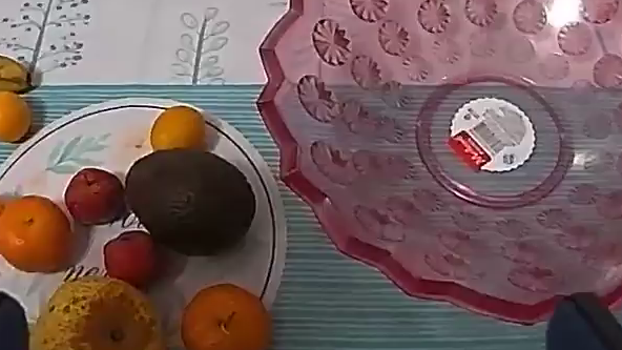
the avocado grasp width - 0.07 meters
the avocado camera range - 0.32 meters
